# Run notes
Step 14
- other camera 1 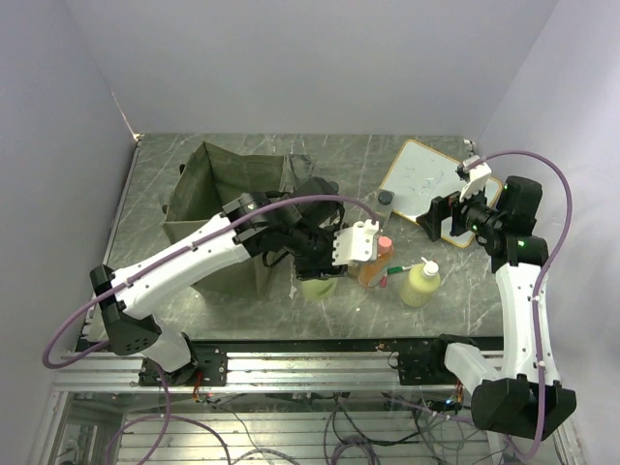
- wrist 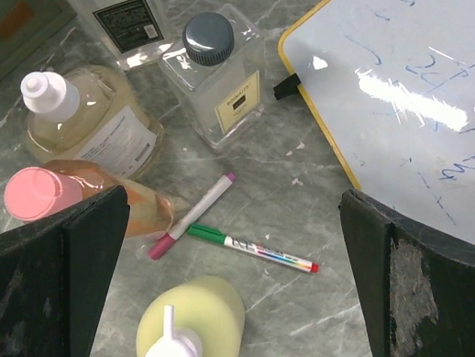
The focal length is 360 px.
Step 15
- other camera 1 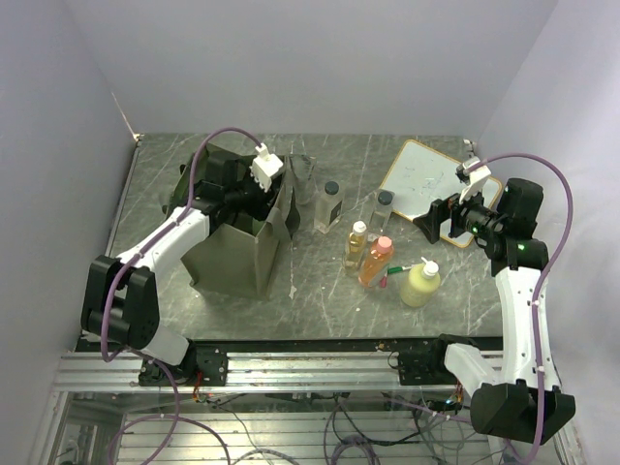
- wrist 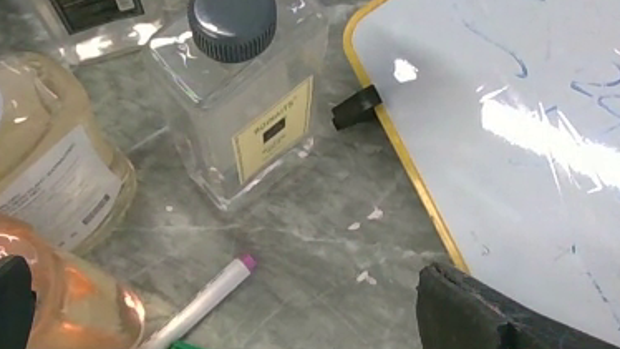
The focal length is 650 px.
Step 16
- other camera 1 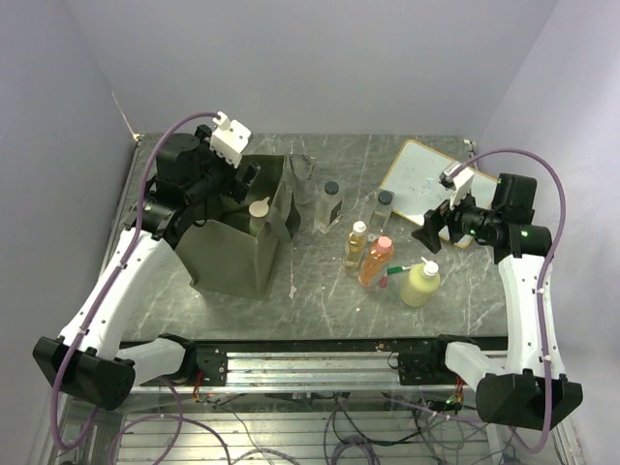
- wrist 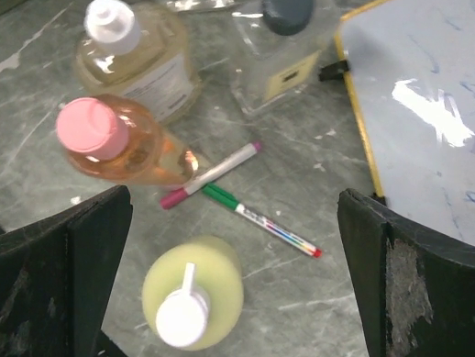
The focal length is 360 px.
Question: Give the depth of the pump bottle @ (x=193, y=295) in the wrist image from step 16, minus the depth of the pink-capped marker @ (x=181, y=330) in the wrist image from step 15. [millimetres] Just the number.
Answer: -171

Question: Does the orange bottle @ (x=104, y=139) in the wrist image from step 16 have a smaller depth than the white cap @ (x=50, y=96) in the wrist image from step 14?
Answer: yes

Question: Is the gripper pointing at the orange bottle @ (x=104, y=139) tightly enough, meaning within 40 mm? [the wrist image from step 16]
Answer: no

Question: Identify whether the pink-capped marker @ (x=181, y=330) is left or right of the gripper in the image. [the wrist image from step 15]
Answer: left

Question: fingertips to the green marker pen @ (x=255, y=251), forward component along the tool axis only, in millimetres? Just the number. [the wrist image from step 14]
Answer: 75

